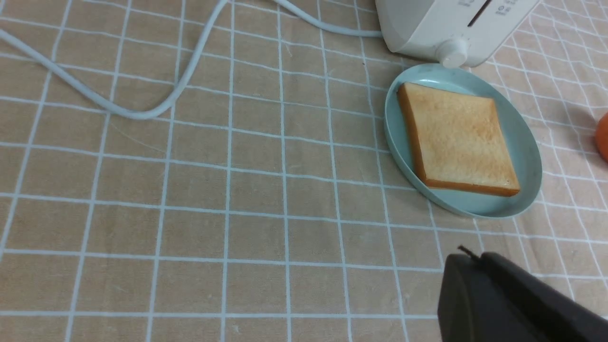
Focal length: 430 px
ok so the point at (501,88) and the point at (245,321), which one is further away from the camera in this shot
The point at (501,88).

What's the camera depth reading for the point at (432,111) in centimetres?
Around 43.3 cm.

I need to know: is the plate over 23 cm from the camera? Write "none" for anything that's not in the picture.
Yes.

